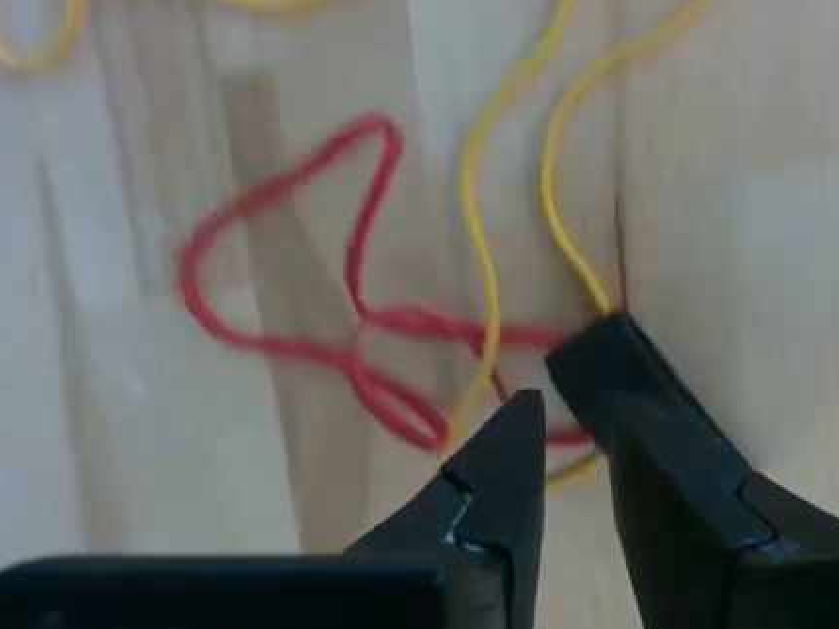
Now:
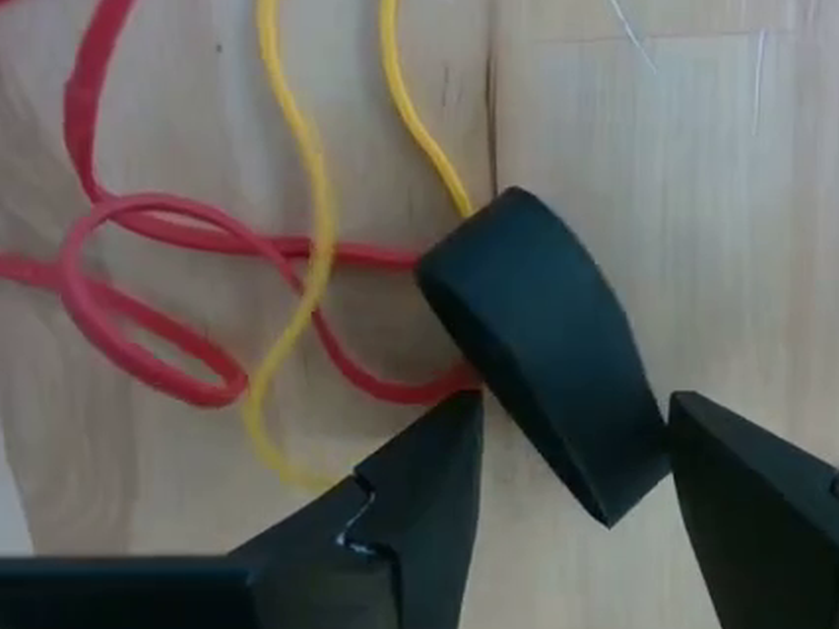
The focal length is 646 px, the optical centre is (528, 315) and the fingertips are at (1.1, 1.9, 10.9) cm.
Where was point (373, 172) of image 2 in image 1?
[533, 273]
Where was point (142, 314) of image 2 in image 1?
[383, 383]
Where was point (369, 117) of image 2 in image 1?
[532, 241]
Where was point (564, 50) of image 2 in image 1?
[674, 187]
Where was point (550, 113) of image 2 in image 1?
[664, 229]
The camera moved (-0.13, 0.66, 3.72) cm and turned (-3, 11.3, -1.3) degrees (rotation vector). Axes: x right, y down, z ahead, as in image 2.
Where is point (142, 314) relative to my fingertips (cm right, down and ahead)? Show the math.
In image 1: (383, 383)
Lens distortion: small
Corrected for the turn = (383, 383) rotated by (3, -11.3, 1.3) degrees = (241, 347)
Parallax in x = 241 − 142 = 99 px
Pixels from centre = 241 − 528 = -287 px
Depth = (focal length × move right − pixels from centre × move ahead) ÷ parallax = (646 × (-0.13) − (-287) × 3.72) ÷ 99 = (-83.98 − (-1067.64)) ÷ 99 = 983.66 ÷ 99 = 9.9 cm
Right of the camera = (x − centre x) × depth ÷ focal length = (142 − 528) × 9.9 ÷ 646 = -5.9 cm
Down from the camera = (y − centre y) × depth ÷ focal length = (314 − 315) × 9.9 ÷ 646 = 0.0 cm
From the fingertips = (right, down, depth) − fingertips = (-5.9, 0.0, 9.9) − (1.1, 1.9, 10.9) = (-7.0, -1.9, -1.0) cm
Is that point where the fingertips would close? no
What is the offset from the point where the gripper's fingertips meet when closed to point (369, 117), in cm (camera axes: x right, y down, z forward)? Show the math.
In image 1: (532, 241)
Lens distortion: small
Corrected for the turn = (532, 241) rotated by (3, -11.3, 1.3) degrees = (405, 203)
Parallax in y = 203 − 117 = 86 px
Pixels from centre = 203 − 315 = -112 px
Depth = (focal length × move down − pixels from centre × move ahead) ÷ parallax = (646 × 0.66 − (-112) × 3.72) ÷ 86 = (426.36 − (-416.64)) ÷ 86 = 843 ÷ 86 = 9.8 cm
Right of the camera = (x − centre x) × depth ÷ focal length = (369 − 528) × 9.8 ÷ 646 = -2.4 cm
Down from the camera = (y − centre y) × depth ÷ focal length = (117 − 315) × 9.8 ÷ 646 = -3.0 cm
From the fingertips = (right, down, depth) − fingertips = (-2.4, -3.0, 9.8) − (1.1, 1.9, 10.9) = (-3.5, -4.9, -1.1) cm
Is that point where the fingertips would close? no
